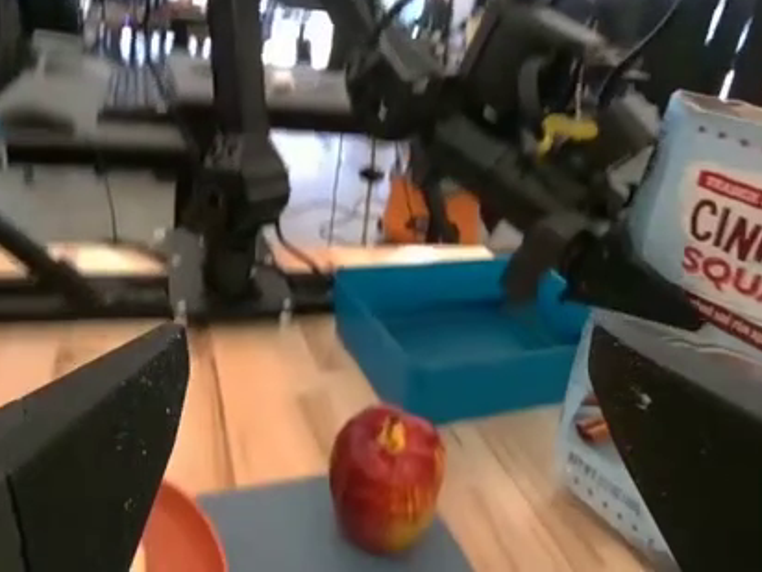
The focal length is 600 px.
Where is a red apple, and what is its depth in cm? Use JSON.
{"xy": [387, 467], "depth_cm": 34.7}
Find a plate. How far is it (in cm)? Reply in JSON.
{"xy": [182, 524], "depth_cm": 35.2}
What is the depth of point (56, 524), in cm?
6.4
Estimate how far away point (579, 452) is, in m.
0.42
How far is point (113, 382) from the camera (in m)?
0.08
